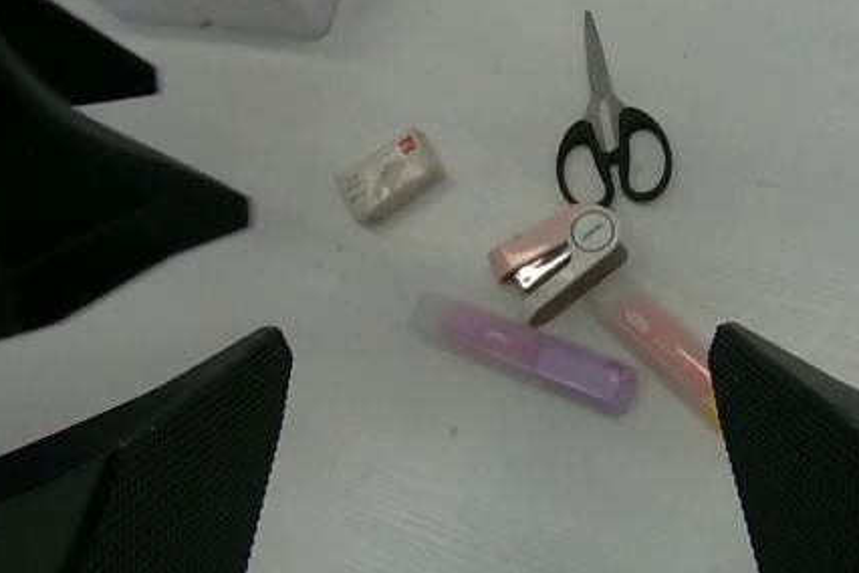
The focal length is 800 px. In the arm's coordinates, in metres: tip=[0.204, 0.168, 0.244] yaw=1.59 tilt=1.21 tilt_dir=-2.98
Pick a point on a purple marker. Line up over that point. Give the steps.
Purple marker: pixel (585, 376)
Spot straight below the gripper: (676, 419)
Gap right in the image: about -0.038 m
Gap up in the image: about 0.020 m
Image right, in the arm's axes = (cos(yaw), sin(yaw)) = (cos(1.59), sin(1.59)) = (-0.019, 1.000)
Image up, in the arm's axes = (-sin(yaw), cos(yaw)) = (-1.000, -0.019)
Move = gap right * image right + gap up * image up = -0.038 * (-0.019, 1.000) + 0.020 * (-1.000, -0.019) = (-0.019, -0.038) m
Goal = tip + move = (0.204, 0.168) + (-0.019, -0.038) = (0.185, 0.130) m
Length of the move = sqrt((-0.019)^2 + (-0.038)^2) = 0.042 m
Lined up to begin with (within 0.02 m)? 0.042 >= 0.02, so no
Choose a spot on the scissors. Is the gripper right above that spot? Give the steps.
Scissors: pixel (632, 120)
Spot straight below the gripper: (676, 419)
Gap right in the image: about -0.013 m
Gap up in the image: about 0.150 m
Image right, in the arm's axes = (cos(yaw), sin(yaw)) = (cos(1.59), sin(1.59)) = (-0.019, 1.000)
Image up, in the arm's axes = (-sin(yaw), cos(yaw)) = (-1.000, -0.019)
Move = gap right * image right + gap up * image up = -0.013 * (-0.019, 1.000) + 0.150 * (-1.000, -0.019) = (-0.150, -0.016) m
Goal = tip + move = (0.204, 0.168) + (-0.150, -0.016) = (0.054, 0.152) m
Length of the move = sqrt((-0.150)^2 + (-0.016)^2) = 0.151 m
Lined up (within 0.02 m)? 0.151 >= 0.02, so no
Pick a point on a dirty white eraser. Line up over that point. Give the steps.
Dirty white eraser: pixel (402, 170)
Spot straight below the gripper: (676, 419)
Gap right in the image: about -0.135 m
Gap up in the image: about 0.133 m
Image right, in the arm's axes = (cos(yaw), sin(yaw)) = (cos(1.59), sin(1.59)) = (-0.019, 1.000)
Image up, in the arm's axes = (-sin(yaw), cos(yaw)) = (-1.000, -0.019)
Move = gap right * image right + gap up * image up = -0.135 * (-0.019, 1.000) + 0.133 * (-1.000, -0.019) = (-0.130, -0.138) m
Goal = tip + move = (0.204, 0.168) + (-0.130, -0.138) = (0.074, 0.030) m
Length of the move = sqrt((-0.130)^2 + (-0.138)^2) = 0.190 m
Lined up to begin with (within 0.02 m)? 0.190 >= 0.02, so no
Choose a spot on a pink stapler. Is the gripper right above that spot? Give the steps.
Pink stapler: pixel (567, 251)
Spot straight below the gripper: (676, 419)
Gap right in the image: about -0.044 m
Gap up in the image: about 0.078 m
Image right, in the arm's axes = (cos(yaw), sin(yaw)) = (cos(1.59), sin(1.59)) = (-0.019, 1.000)
Image up, in the arm's axes = (-sin(yaw), cos(yaw)) = (-1.000, -0.019)
Move = gap right * image right + gap up * image up = -0.044 * (-0.019, 1.000) + 0.078 * (-1.000, -0.019) = (-0.077, -0.045) m
Goal = tip + move = (0.204, 0.168) + (-0.077, -0.045) = (0.127, 0.123) m
Length of the move = sqrt((-0.077)^2 + (-0.045)^2) = 0.089 m
Lined up (within 0.02 m)? 0.089 >= 0.02, so no
